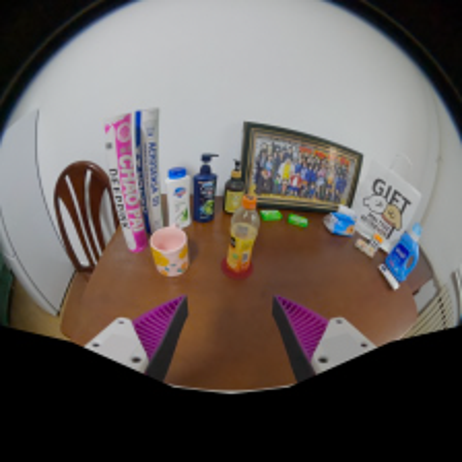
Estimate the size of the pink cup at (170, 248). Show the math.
Actual size ≈ 12.6 cm
Endpoints: (170, 227), (170, 275)
Size in pixels = 275 − 227 = 48 px
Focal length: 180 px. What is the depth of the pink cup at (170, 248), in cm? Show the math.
Distance = focal length × actual size ÷ size in pixels = 180 × 12.6 ÷ 48 = 47.2 cm
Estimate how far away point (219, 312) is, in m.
0.385
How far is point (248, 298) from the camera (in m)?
0.423
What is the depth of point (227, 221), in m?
0.675
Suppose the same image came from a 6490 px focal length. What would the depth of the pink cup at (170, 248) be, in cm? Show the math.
Distance = focal length × actual size ÷ size in pixels = 6490 × 12.6 ÷ 48 = 1703.6 cm
